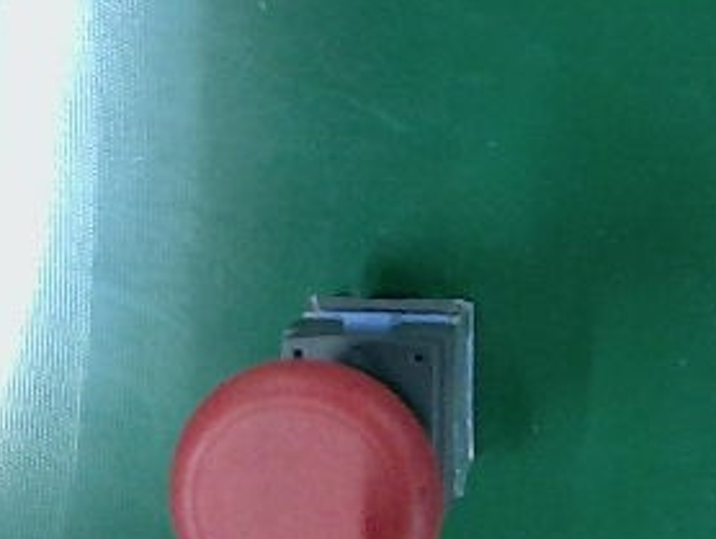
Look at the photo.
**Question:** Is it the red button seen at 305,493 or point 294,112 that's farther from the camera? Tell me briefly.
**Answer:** Probably point 294,112.

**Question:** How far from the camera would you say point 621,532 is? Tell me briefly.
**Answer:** 229 millimeters.

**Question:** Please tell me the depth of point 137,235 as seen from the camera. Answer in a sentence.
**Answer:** I'd estimate 241 millimeters.

